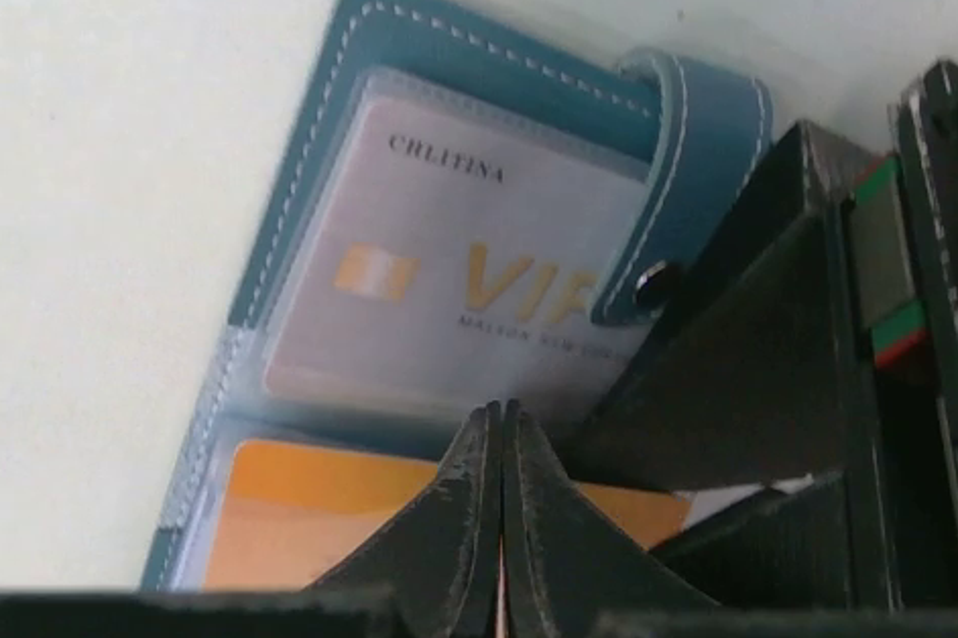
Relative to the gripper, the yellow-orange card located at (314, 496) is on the left.
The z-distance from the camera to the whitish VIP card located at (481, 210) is 5in.
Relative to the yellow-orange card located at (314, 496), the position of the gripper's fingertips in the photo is higher.
